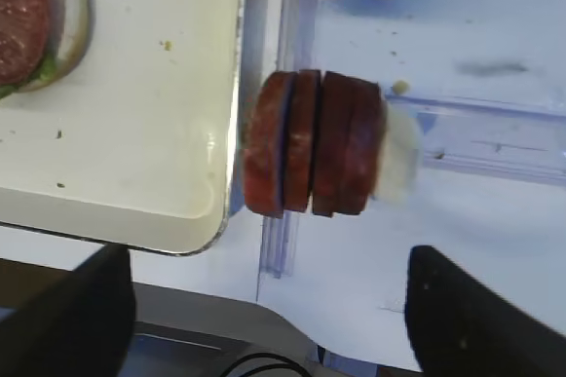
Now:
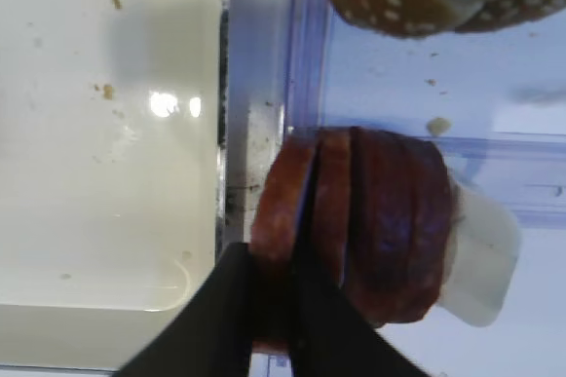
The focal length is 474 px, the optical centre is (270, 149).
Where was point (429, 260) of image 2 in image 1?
[357, 153]
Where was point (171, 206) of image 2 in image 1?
[202, 134]
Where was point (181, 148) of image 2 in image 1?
[212, 91]
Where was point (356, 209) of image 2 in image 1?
[309, 113]
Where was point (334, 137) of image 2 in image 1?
[307, 71]
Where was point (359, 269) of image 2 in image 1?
[309, 154]
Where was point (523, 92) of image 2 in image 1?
[464, 65]
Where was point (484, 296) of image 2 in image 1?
[396, 184]
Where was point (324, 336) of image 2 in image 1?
on the gripper
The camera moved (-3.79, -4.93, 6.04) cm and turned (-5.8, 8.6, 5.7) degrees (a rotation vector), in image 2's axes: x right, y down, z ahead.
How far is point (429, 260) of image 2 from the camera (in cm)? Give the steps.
Match in image 1: (357, 153)
Lens distortion: small
With the camera's turn undone = (357, 153) rotated by (5.8, -8.6, -5.7) degrees = (283, 100)
Shift in y = 100 - 260 = -160 px
Pixels from centre = 100 - 149 = -49 px
Depth = (focal length · move down - pixels from centre · move ahead) / shift = (474 · (-4.93) - (-49) · 6.04) / (-160) = (-2336.82 - (-295.96)) / (-160) = -2040.86 / (-160) = 12.8 cm
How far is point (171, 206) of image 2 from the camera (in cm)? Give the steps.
Match in image 1: (202, 134)
Lens distortion: small
With the camera's turn undone = (202, 134) rotated by (5.8, -8.6, -5.7) degrees = (123, 95)
Shift in y = 95 - 206 = -111 px
Pixels from centre = 95 - 149 = -54 px
Depth = (focal length · move down - pixels from centre · move ahead) / shift = (474 · (-4.93) - (-54) · 6.04) / (-111) = (-2336.82 - (-326.16)) / (-111) = -2010.66 / (-111) = 18.1 cm
